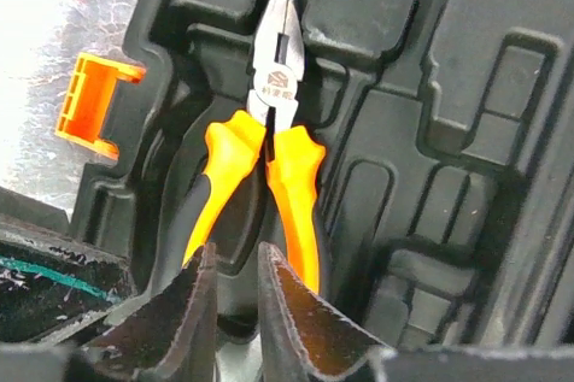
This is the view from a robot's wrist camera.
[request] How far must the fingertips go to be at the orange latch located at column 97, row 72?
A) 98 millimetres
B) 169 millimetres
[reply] A)
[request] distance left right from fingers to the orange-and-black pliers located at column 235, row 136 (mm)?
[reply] 1 millimetre to the left
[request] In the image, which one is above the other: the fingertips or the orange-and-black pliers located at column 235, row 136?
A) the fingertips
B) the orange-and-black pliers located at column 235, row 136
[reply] B)
